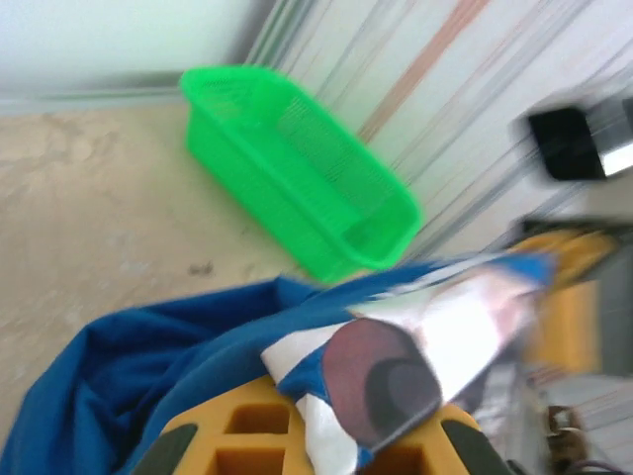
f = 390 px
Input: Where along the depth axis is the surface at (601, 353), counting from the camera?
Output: 147 mm
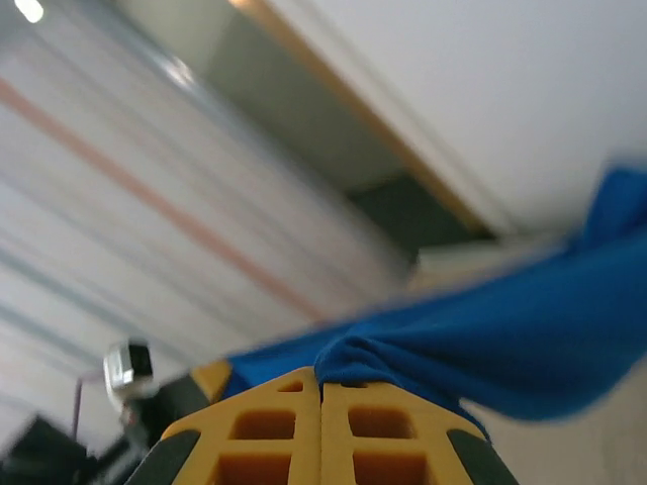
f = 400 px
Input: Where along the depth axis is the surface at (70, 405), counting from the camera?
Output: 680 mm
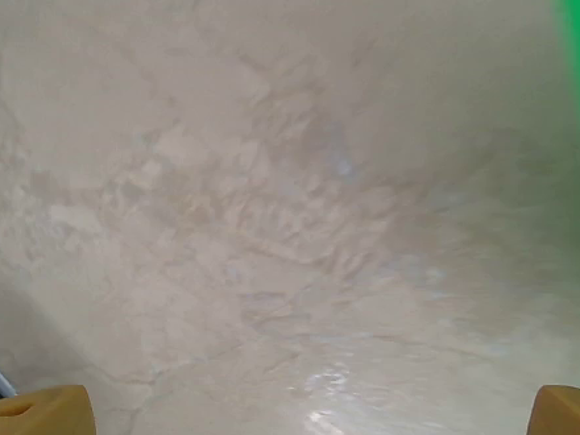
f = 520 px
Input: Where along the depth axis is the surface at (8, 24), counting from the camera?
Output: 377 mm
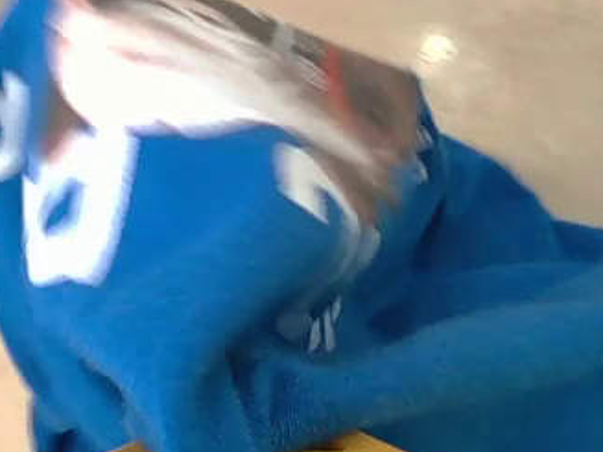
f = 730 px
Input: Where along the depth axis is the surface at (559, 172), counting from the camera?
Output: 371 mm
